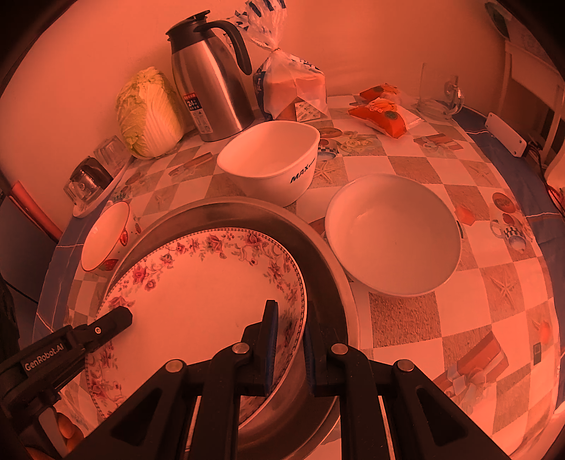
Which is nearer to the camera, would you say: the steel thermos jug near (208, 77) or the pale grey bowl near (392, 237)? pale grey bowl
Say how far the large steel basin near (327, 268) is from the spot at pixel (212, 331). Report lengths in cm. 9.6
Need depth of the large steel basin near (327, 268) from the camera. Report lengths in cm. 13.8
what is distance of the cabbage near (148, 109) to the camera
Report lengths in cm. 29.5
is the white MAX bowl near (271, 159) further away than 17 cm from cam yes
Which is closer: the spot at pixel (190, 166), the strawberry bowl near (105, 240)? strawberry bowl near (105, 240)
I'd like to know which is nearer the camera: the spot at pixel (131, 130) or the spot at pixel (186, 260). spot at pixel (186, 260)
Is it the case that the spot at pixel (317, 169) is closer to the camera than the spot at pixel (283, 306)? no
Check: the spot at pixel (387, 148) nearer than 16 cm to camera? no
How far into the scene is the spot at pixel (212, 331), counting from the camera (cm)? 14.8
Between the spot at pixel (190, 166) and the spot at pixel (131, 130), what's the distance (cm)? 17.3
